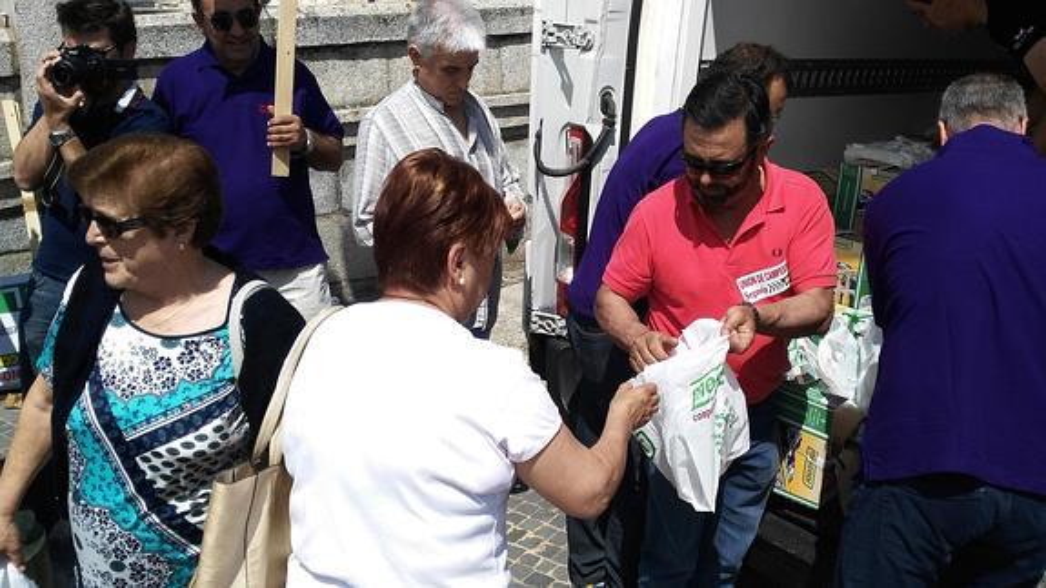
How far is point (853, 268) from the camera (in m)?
3.289
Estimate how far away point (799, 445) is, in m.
2.779
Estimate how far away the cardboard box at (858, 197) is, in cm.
365.6
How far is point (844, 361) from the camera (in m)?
2.781
